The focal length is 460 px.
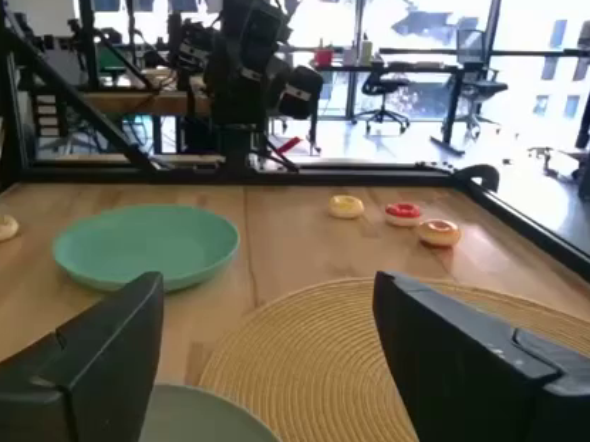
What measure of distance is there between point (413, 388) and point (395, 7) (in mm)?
4310

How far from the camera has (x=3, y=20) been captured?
0.612 meters

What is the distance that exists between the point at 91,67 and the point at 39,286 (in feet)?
5.161

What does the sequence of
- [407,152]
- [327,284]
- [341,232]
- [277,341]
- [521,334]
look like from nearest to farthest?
[521,334], [277,341], [327,284], [341,232], [407,152]

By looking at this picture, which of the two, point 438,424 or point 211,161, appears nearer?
point 438,424

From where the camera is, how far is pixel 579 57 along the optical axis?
3.938 metres

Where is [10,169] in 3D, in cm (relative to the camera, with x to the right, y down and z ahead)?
(-45.0, -8.1, 68.2)

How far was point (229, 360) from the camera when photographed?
354mm

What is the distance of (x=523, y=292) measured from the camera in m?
0.490

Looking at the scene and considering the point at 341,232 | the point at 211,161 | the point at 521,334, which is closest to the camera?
the point at 521,334

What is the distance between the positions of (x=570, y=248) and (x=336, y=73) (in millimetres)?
3753

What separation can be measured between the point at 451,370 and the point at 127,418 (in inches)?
2.18

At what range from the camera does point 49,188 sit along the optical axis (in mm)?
690

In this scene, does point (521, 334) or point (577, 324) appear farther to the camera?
point (577, 324)

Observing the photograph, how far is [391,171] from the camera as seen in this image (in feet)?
2.679

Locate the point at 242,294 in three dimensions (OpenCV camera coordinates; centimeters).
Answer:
(-5.2, 7.1, 44.6)

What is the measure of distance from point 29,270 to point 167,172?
0.321m

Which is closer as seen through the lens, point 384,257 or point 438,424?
point 438,424

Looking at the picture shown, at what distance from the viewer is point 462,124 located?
4217 mm

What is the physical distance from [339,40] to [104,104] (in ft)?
9.324

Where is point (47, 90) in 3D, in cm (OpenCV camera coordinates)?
(-40.2, -21.3, 70.9)

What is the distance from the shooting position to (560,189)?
12.524 ft

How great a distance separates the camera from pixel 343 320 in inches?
16.42
